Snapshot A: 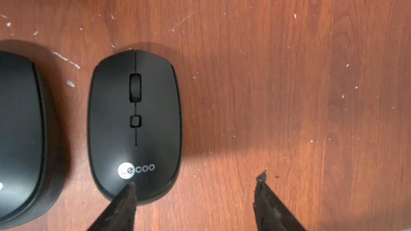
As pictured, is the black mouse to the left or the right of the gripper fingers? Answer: Left
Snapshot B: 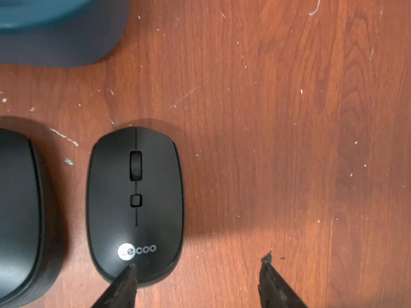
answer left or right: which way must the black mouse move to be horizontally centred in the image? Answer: Right
